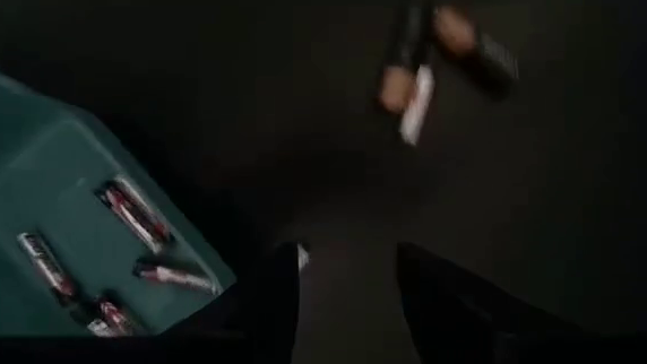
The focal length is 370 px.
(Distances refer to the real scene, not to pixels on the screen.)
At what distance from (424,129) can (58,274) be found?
0.200 m

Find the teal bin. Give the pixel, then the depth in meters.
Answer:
(51, 214), 0.181 meters

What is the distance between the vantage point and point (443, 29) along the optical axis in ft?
0.564

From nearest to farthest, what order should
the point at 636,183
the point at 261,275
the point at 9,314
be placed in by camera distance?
1. the point at 261,275
2. the point at 9,314
3. the point at 636,183

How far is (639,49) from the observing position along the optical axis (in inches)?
7.21

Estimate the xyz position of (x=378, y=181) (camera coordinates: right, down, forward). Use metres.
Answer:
(0.028, 0.000, 0.188)

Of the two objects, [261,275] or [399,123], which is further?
[399,123]

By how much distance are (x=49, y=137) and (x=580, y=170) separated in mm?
268

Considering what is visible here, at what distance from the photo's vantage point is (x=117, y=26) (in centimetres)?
17.5

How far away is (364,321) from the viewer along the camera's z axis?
0.197 meters

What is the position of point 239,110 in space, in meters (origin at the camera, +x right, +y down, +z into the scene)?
(-0.042, -0.036, 0.182)

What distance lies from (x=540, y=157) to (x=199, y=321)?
7.35 inches

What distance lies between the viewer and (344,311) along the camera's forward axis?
0.196 m

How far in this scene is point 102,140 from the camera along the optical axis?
15.1cm

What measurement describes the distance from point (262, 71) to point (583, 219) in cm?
18.2

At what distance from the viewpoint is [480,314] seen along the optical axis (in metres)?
0.064

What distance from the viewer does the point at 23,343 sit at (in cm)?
3.4

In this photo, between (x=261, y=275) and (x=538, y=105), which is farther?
(x=538, y=105)
